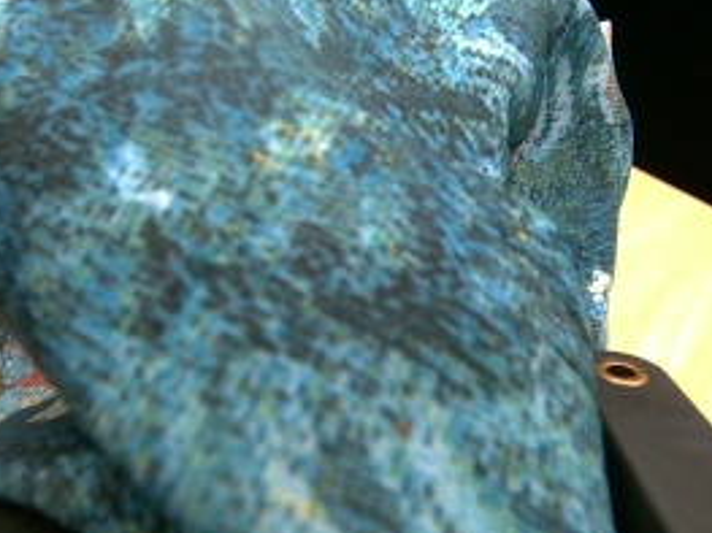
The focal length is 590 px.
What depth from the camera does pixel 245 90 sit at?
0.220 feet

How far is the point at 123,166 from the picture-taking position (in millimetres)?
61

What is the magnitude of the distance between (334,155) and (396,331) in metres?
0.021

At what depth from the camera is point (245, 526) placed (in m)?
0.053

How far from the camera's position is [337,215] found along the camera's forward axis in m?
0.064

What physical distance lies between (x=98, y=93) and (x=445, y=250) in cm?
4.2

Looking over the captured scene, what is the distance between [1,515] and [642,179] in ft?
1.527

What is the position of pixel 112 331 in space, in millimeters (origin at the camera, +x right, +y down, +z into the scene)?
(-24, 6, 58)

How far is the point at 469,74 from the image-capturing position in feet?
0.272

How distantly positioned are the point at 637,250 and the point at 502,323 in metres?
0.353

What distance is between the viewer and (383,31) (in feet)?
0.266

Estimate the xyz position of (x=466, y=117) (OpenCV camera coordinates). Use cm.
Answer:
(1.5, -2.1, 8.0)

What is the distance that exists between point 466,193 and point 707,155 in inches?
44.35

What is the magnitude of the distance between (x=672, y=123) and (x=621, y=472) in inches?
45.48

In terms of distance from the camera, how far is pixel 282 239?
61 millimetres

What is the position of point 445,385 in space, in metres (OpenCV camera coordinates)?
(0.009, 0.012, 0.060)

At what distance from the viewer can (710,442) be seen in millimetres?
70

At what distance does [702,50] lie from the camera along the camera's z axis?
3.154ft
